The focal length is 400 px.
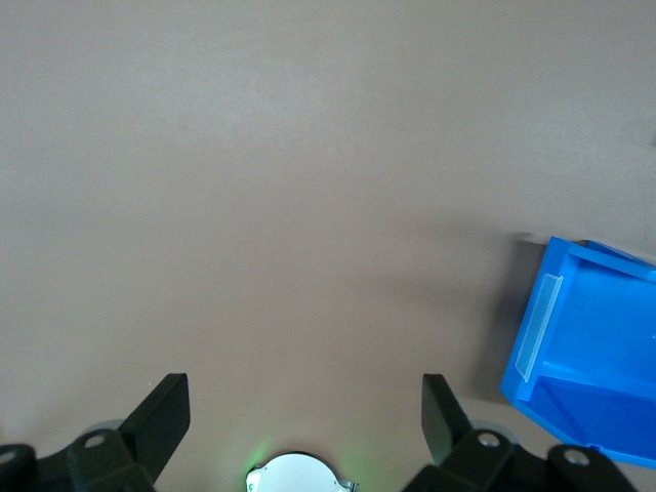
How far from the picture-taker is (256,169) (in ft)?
1.92

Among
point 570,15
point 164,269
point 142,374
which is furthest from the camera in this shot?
point 142,374

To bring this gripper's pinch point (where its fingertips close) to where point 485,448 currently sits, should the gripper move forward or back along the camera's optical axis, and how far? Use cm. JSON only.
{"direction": "back", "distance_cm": 6.3}

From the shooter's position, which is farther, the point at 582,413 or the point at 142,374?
the point at 142,374

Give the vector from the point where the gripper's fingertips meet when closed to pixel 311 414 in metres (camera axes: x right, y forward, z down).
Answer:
(-0.023, 0.511, 0.218)

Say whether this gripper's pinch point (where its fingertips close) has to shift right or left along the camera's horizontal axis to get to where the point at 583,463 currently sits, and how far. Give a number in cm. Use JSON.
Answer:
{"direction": "right", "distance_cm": 7.0}

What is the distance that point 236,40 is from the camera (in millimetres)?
546

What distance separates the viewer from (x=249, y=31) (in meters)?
0.54

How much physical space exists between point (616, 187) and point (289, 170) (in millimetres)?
456

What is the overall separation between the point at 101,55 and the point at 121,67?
32 millimetres

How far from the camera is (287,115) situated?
563mm

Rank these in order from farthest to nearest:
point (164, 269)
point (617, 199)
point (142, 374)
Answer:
point (142, 374) → point (164, 269) → point (617, 199)

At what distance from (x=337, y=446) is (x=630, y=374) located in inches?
18.77

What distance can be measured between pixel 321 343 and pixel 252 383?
14.3cm

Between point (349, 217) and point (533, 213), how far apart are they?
262 mm

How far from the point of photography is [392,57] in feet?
1.74

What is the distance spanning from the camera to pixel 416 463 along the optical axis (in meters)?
0.68

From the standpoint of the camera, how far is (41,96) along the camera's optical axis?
0.59m

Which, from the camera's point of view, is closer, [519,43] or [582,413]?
[519,43]

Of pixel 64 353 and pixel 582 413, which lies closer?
pixel 582 413

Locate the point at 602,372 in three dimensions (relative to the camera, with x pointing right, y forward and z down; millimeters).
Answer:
(415, 601, 187)

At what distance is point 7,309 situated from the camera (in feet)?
2.25

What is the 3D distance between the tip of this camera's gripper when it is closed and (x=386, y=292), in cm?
45.6

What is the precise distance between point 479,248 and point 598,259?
0.15 m

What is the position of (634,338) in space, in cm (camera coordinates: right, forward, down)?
(45.1, 58.4, 13.1)

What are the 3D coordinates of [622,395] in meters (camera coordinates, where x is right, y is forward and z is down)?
(0.447, 0.604, 0.222)

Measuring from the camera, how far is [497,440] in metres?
0.10
